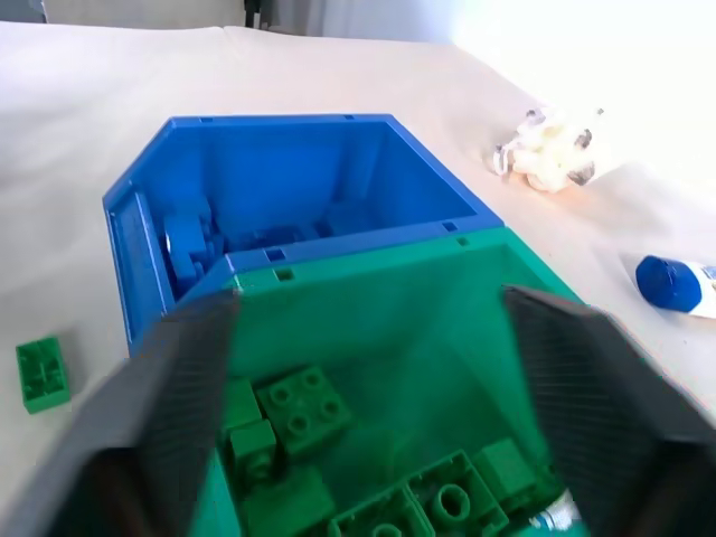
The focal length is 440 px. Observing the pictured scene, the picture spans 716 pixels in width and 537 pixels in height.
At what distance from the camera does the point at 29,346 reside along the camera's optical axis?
0.201 m

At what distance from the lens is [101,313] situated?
0.239 m

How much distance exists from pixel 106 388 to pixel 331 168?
0.248m

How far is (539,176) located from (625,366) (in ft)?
1.390

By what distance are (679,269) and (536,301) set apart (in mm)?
351

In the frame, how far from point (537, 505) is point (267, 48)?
0.605m

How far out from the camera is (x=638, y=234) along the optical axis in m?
0.430

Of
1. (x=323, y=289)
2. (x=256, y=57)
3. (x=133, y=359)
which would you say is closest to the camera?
(x=133, y=359)

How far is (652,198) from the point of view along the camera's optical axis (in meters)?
0.498

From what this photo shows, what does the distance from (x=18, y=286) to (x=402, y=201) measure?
9.06 inches

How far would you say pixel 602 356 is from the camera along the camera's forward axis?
6.8 centimetres

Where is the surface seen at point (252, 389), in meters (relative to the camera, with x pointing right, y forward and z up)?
(-0.047, 0.206, -0.057)

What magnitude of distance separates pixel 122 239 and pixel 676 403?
23.9cm

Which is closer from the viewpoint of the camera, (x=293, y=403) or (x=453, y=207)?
(x=293, y=403)

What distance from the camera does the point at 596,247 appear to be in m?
0.397

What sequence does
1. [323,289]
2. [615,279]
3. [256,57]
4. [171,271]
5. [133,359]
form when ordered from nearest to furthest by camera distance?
[133,359] → [323,289] → [171,271] → [615,279] → [256,57]

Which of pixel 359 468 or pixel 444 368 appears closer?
pixel 359 468

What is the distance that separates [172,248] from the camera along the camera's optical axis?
0.740ft

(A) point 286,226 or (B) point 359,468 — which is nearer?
(B) point 359,468

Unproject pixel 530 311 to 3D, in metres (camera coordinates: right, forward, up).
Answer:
(0.036, 0.090, -0.009)

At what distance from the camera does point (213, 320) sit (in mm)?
84

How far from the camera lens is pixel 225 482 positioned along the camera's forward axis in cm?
14.8

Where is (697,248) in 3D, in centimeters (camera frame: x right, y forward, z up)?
(33.7, 43.0, 1.8)
